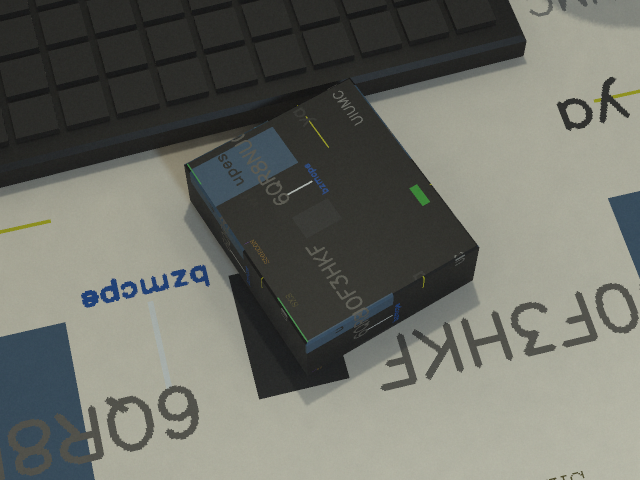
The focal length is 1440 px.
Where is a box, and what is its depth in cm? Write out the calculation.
Pixel: (330, 224)
Edge pixels: (266, 121), (399, 321)
Apparent size = sqrt((399 - 266)^2 + (321 - 121)^2) = 240 px
Real size: about 8.6 cm
Depth = focal length * real size / apparent size = 1440 * 8.6 / 240 = 51.6 cm
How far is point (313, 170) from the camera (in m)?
0.510
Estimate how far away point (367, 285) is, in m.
0.489
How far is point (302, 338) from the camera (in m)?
0.480
